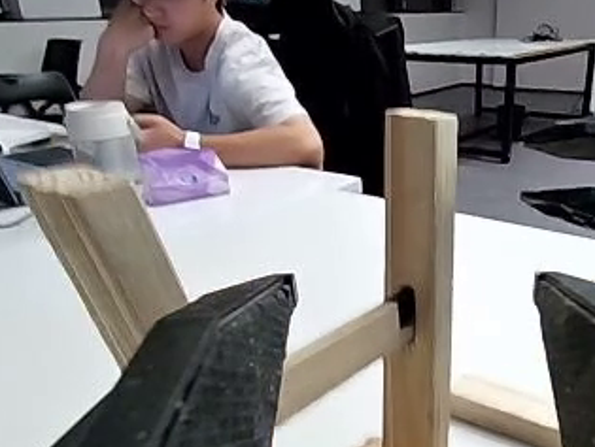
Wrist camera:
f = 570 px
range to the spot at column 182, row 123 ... 45.0 inches
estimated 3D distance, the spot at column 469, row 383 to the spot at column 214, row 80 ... 32.7 inches
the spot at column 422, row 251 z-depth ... 11.0 inches
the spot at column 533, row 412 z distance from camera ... 13.6 inches
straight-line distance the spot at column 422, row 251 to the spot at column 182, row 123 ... 36.5 inches
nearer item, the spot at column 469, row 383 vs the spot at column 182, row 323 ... the spot at column 182, row 323
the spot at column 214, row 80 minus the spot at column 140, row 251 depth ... 35.6 inches
